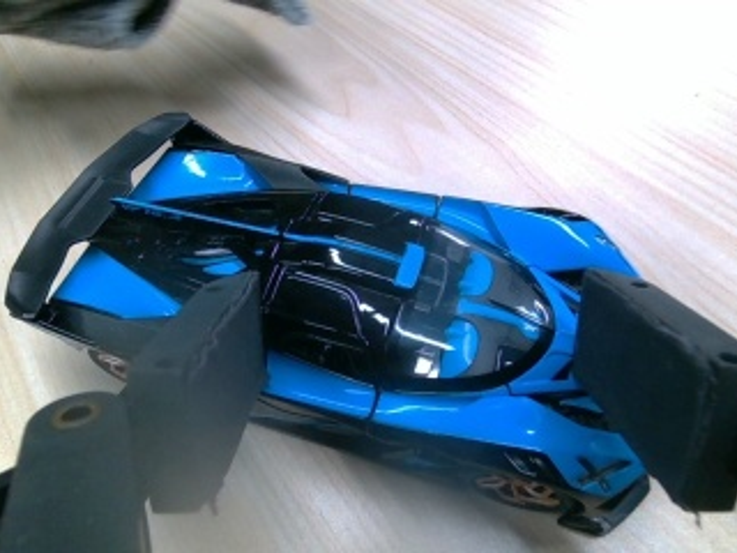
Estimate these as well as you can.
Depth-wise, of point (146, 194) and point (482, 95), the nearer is point (146, 194).
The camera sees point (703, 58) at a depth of 19.9 cm.
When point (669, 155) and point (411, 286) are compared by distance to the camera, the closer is point (411, 286).
